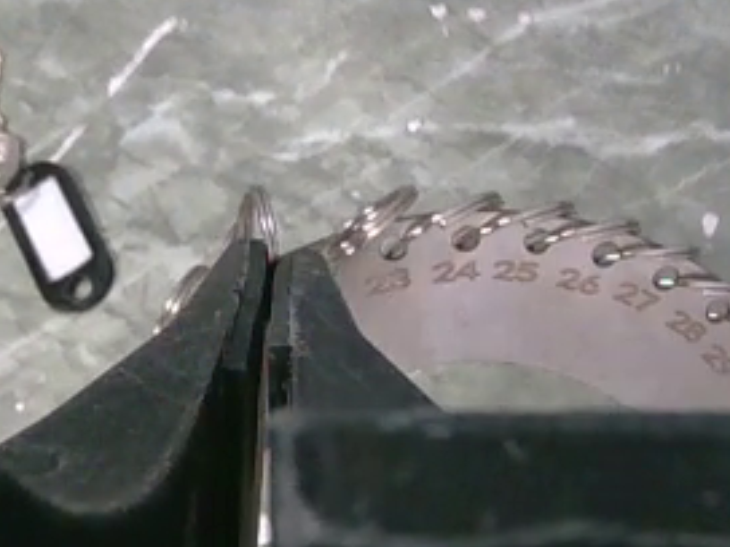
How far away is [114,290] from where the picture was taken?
0.948ft

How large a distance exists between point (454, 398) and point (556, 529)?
230 millimetres

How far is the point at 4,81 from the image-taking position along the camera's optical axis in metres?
0.317

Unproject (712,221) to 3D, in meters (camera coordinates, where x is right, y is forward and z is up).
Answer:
(0.084, 0.259, 0.013)

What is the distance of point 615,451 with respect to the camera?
3.5 centimetres

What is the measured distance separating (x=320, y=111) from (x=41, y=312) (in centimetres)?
9.5

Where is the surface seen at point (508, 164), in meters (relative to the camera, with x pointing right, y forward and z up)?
(0.037, 0.275, 0.028)

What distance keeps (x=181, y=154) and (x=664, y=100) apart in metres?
0.132

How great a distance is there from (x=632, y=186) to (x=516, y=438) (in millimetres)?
240

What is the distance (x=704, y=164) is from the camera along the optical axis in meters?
0.264

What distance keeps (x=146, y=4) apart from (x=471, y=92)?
106 mm

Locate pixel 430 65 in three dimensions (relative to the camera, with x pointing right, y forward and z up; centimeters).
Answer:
(1.8, 28.7, 5.7)

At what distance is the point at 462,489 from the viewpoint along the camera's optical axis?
34 mm

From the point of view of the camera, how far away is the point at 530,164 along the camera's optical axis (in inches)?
10.76

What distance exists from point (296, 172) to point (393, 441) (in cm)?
25.4

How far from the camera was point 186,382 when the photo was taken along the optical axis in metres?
0.095

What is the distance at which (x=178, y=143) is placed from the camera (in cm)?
29.7

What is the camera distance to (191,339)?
0.352ft
